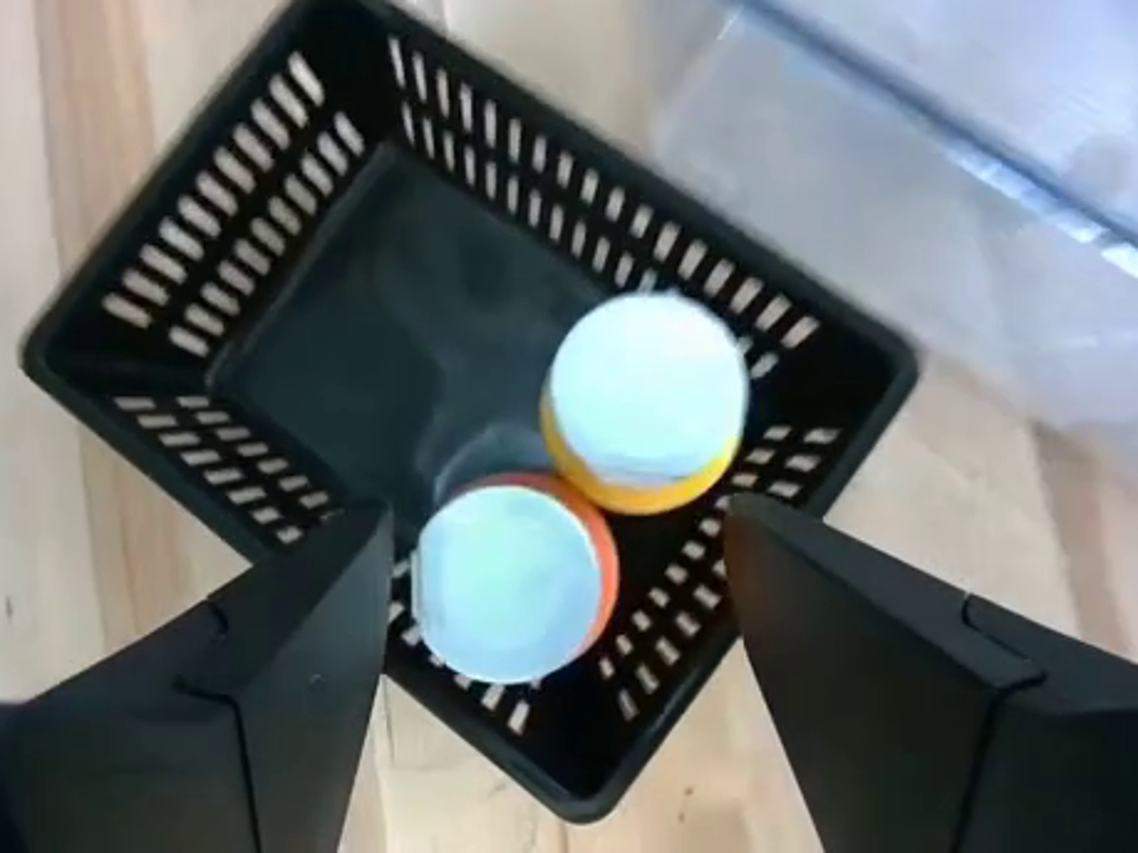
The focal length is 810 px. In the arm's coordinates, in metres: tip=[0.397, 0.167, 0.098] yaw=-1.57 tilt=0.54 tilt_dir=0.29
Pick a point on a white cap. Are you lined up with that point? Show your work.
White cap: pixel (645, 370)
Going straight down, the gripper lands at: (583, 540)
Error right in the image ≈ 0.009 m
Error up in the image ≈ 0.023 m
Image right, in the arm's axes = (cos(yaw), sin(yaw)) = (cos(-1.57), sin(-1.57)) = (0.001, -1.000)
Image up, in the arm's axes = (-sin(yaw), cos(yaw)) = (1.000, 0.001)
Move = error right × image right + error up × image up = 0.009 × (0.001, -1.000) + 0.023 × (1.000, 0.001) = (0.023, -0.009) m
Target = tip + move = (0.397, 0.167) + (0.023, -0.009) = (0.420, 0.158) m
Length of the move = √(0.023² + (-0.009)²) = 0.025 m
Lined up (within 0.02 m)? 0.025 ≥ 0.02, so no
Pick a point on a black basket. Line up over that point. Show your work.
Black basket: pixel (326, 296)
Going straight down, the gripper lands at: (583, 540)
Error right in the image ≈ -0.076 m
Error up in the image ≈ 0.064 m
Image right, in the arm's axes = (cos(yaw), sin(yaw)) = (cos(-1.57), sin(-1.57)) = (0.001, -1.000)
Image up, in the arm's axes = (-sin(yaw), cos(yaw)) = (1.000, 0.001)
Move = error right × image right + error up × image up = -0.076 × (0.001, -1.000) + 0.064 × (1.000, 0.001) = (0.064, 0.076) m
Target = tip + move = (0.397, 0.167) + (0.064, 0.076) = (0.461, 0.243) m
Length of the move = √(0.064² + 0.076²) = 0.099 m
Lined up to begin with (within 0.02 m)? 0.099 ≥ 0.02, so no
